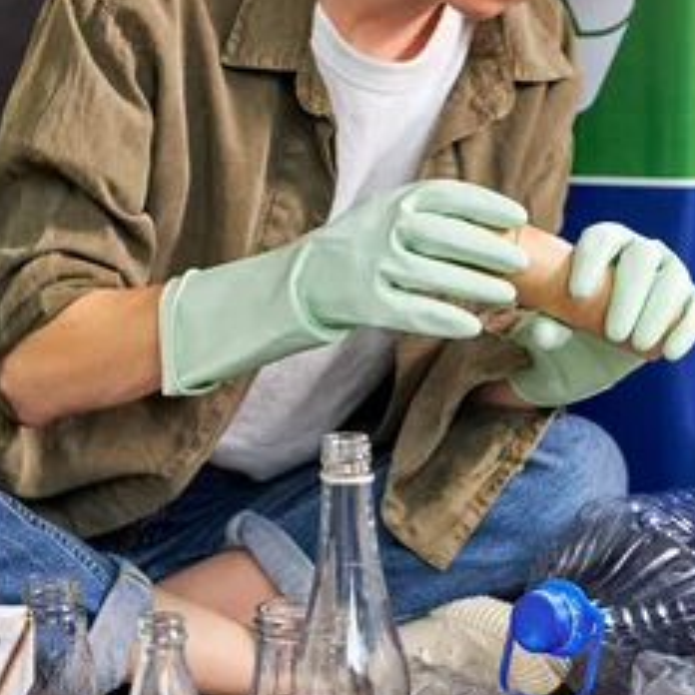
Can you tell how far the green rubber glove at column 346, row 283 is from the camera? (Unit: centimetres)
Answer:
About 231 centimeters
